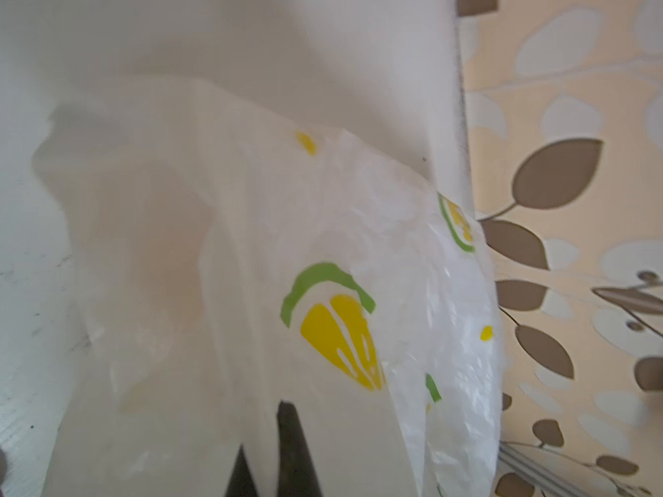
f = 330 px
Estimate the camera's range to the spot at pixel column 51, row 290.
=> About 14.7 cm.
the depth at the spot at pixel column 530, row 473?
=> About 91.3 cm.
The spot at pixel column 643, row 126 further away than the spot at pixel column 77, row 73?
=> Yes.
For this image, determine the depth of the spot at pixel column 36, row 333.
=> About 14.7 cm.
